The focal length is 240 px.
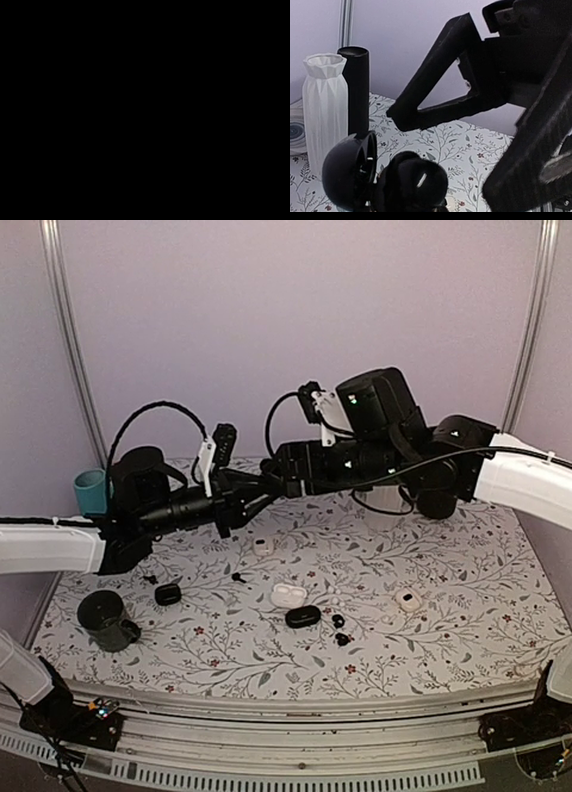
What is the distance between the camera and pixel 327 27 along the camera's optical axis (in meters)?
0.699

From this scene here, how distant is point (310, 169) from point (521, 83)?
1.425 ft

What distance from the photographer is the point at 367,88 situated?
0.529 meters

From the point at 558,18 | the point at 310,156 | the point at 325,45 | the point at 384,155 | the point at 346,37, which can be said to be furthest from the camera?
the point at 346,37

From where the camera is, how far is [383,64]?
0.799m

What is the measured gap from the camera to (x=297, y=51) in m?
0.600

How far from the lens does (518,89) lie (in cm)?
14.3

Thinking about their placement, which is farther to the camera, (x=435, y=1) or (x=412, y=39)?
(x=412, y=39)

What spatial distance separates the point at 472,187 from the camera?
1.616 ft

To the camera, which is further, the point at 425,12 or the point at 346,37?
the point at 346,37

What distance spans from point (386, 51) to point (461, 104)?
2.211ft

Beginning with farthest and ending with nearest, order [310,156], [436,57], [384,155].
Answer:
[384,155] > [310,156] > [436,57]

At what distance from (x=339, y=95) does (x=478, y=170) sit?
362 mm

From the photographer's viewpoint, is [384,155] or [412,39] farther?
[412,39]

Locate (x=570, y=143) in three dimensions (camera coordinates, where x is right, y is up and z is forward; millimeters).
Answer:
(318, -87, 473)

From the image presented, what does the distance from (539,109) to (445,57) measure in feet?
0.292

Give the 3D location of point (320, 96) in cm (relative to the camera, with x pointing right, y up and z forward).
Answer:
(-17.0, 1.4, 33.8)

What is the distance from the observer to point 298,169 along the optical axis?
0.426 metres

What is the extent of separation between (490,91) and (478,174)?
420mm

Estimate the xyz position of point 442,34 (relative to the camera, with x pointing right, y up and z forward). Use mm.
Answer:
(8, 44, 144)

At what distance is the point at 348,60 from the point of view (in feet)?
1.532

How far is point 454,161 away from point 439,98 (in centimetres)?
26.8

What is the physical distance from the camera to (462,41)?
142 millimetres
